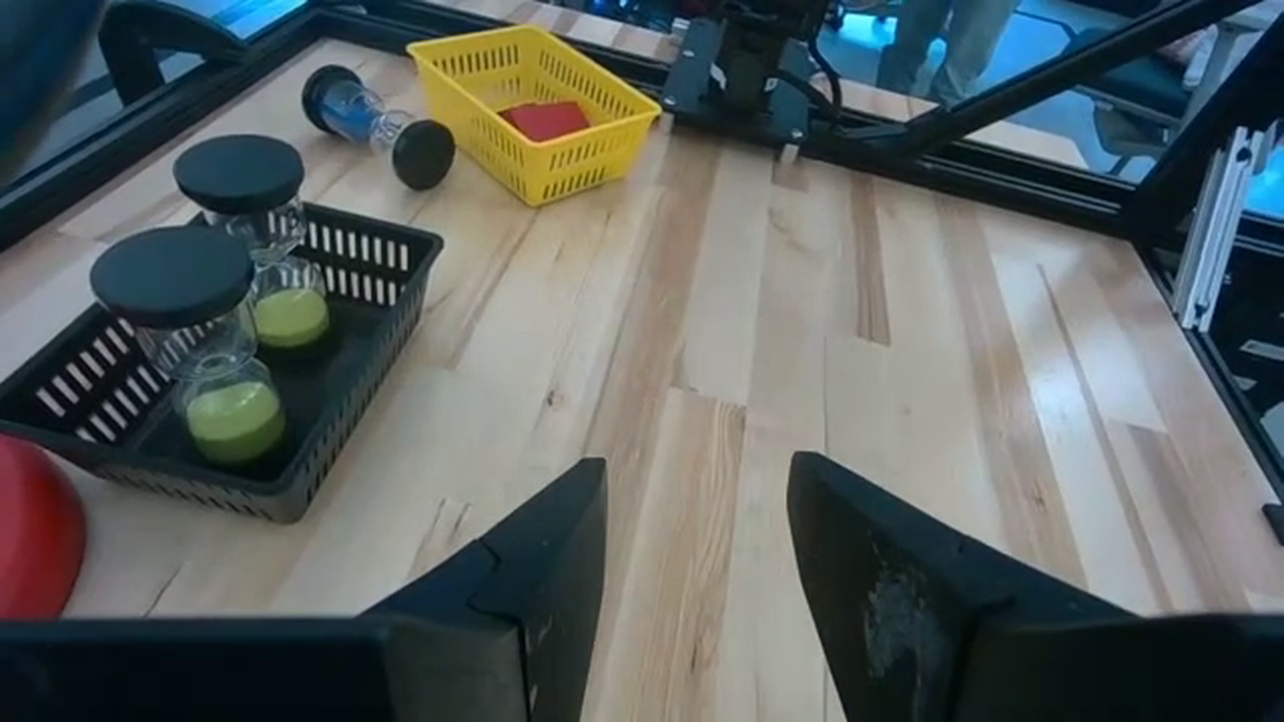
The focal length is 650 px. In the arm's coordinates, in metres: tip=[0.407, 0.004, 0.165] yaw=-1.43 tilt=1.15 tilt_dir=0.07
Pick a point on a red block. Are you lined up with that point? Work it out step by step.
Red block: at (546, 121)
Spot straight below the gripper: below the image
Offset right in the image ≈ -0.066 m
Offset up in the image ≈ 0.394 m
Image right, in the arm's axes = (cos(yaw), sin(yaw)) = (cos(-1.43), sin(-1.43)) = (0.140, -0.990)
Image up, in the arm's axes = (-sin(yaw), cos(yaw)) = (0.990, 0.140)
Move = offset right × image right + offset up × image up = -0.066 × (0.140, -0.990) + 0.394 × (0.990, 0.140) = (0.381, 0.121) m
Goal = tip + move = (0.407, 0.004) + (0.381, 0.121) = (0.788, 0.125) m
Length of the move = √(0.381² + 0.121²) = 0.400 m
Lined up (within 0.02 m)? 0.400 ≥ 0.02, so no
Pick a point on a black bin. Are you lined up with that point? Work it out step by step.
Black bin: at (372, 351)
Spot straight below the gripper: below the image
Offset right in the image ≈ -0.116 m
Offset up in the image ≈ 0.148 m
Image right, in the arm's axes = (cos(yaw), sin(yaw)) = (cos(-1.43), sin(-1.43)) = (0.140, -0.990)
Image up, in the arm's axes = (-sin(yaw), cos(yaw)) = (0.990, 0.140)
Move = offset right × image right + offset up × image up = -0.116 × (0.140, -0.990) + 0.148 × (0.990, 0.140) = (0.130, 0.136) m
Goal = tip + move = (0.407, 0.004) + (0.130, 0.136) = (0.537, 0.140) m
Length of the move = √(0.130² + 0.136²) = 0.188 m
Lined up (within 0.02 m)? 0.188 ≥ 0.02, so no
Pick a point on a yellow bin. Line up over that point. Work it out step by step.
Yellow bin: at (600, 147)
Spot straight below the gripper: below the image
Offset right in the image ≈ -0.026 m
Offset up in the image ≈ 0.352 m
Image right, in the arm's axes = (cos(yaw), sin(yaw)) = (cos(-1.43), sin(-1.43)) = (0.140, -0.990)
Image up, in the arm's axes = (-sin(yaw), cos(yaw)) = (0.990, 0.140)
Move = offset right × image right + offset up × image up = -0.026 × (0.140, -0.990) + 0.352 × (0.990, 0.140) = (0.345, 0.075) m
Goal = tip + move = (0.407, 0.004) + (0.345, 0.075) = (0.752, 0.079) m
Length of the move = √(0.345² + 0.075²) = 0.353 m
Lined up already (within 0.02 m)? 0.353 ≥ 0.02, so no
